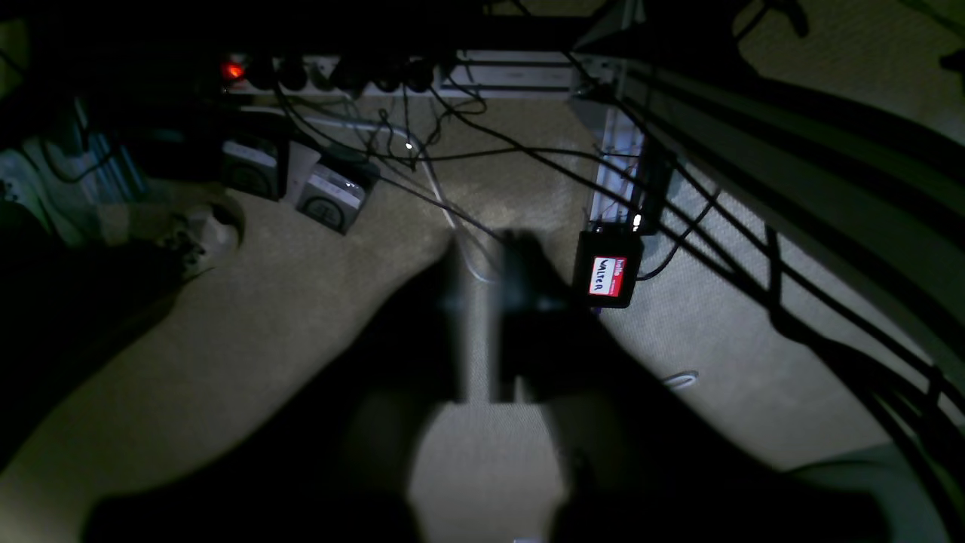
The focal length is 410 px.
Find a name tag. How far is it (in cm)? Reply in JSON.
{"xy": [607, 272], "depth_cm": 67.8}
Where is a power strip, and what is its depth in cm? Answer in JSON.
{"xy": [233, 70], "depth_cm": 52.9}
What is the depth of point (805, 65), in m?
0.681
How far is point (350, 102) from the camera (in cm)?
65.8
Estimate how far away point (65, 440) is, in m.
1.175
